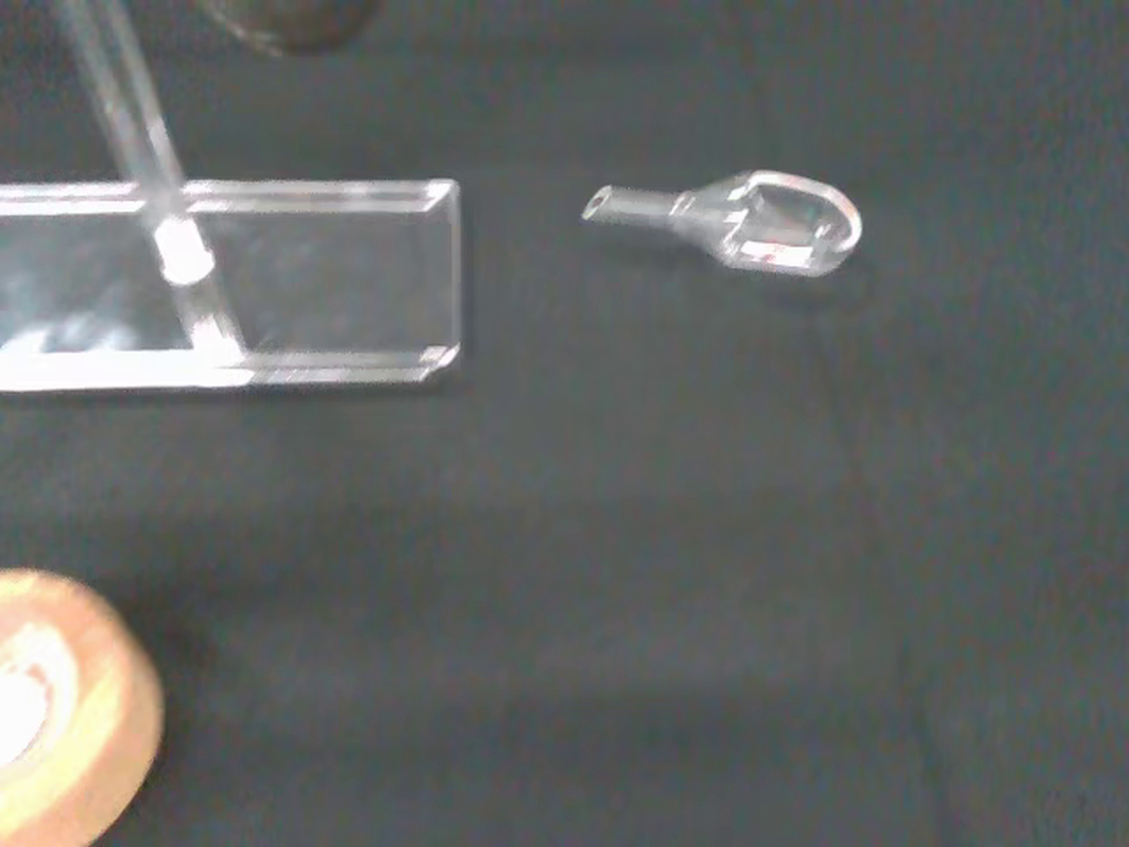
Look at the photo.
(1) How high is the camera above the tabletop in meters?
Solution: The camera is at 0.303 m.
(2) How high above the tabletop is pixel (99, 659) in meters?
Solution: Its height is 0.030 m.
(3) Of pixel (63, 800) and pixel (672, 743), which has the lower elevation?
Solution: Pixel (672, 743) is lower.
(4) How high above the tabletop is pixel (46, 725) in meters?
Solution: Its height is 0.030 m.
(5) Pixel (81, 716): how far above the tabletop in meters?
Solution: Its height is 0.030 m.
